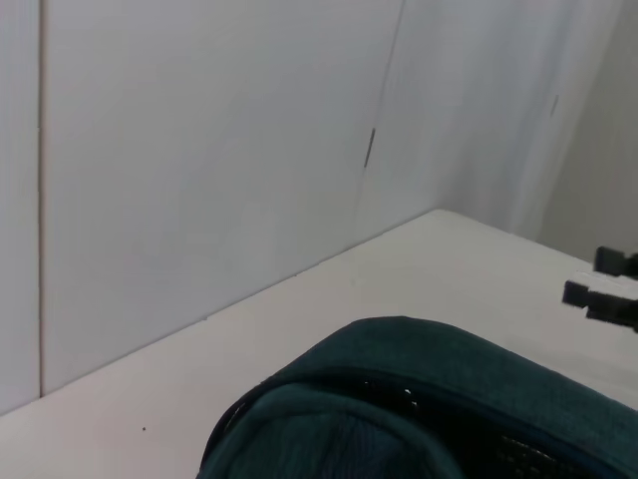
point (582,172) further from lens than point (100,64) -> Yep
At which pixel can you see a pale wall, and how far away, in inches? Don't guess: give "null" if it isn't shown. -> (199,150), 16.6 inches
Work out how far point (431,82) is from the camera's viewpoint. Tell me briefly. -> Depth: 27.1 inches.
